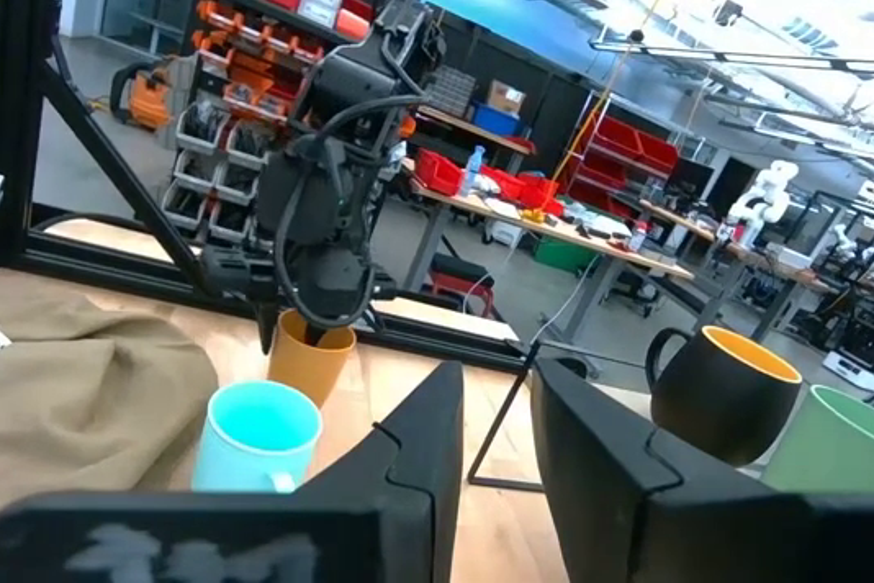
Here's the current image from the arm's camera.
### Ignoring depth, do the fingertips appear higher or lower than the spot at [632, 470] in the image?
Higher.

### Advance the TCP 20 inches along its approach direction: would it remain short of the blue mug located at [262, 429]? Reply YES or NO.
NO.

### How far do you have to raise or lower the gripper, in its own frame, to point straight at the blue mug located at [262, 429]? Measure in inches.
8.1 inches down.

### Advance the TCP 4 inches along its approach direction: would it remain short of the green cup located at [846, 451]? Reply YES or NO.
YES.

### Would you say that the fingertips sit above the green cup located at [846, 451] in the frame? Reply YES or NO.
YES.

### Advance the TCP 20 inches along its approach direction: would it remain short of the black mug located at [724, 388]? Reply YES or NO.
NO.

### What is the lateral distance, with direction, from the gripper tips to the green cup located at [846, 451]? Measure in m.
0.242 meters to the right.

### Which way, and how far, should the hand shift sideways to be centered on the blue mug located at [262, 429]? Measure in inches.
6.4 inches to the left.

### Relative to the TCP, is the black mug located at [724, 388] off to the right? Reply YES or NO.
YES.

